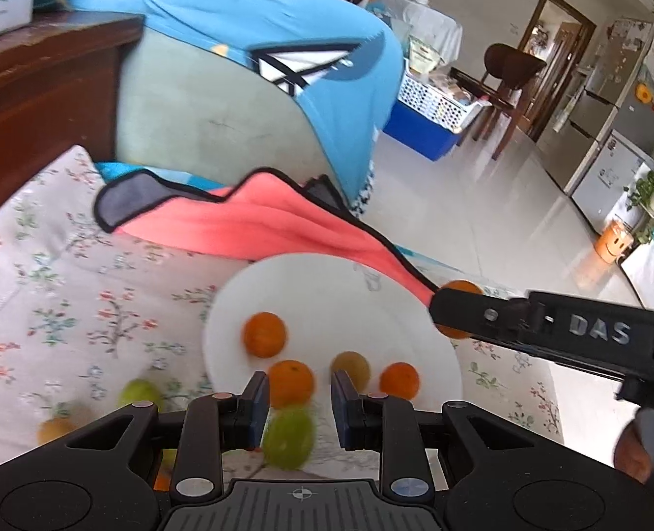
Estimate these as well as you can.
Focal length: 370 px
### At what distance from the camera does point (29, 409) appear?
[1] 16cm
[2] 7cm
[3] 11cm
1

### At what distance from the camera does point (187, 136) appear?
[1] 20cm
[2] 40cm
2

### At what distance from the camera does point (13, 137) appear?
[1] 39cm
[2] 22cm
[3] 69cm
2

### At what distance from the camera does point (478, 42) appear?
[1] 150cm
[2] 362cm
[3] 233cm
2

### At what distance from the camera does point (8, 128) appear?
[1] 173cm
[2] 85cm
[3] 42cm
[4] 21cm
4

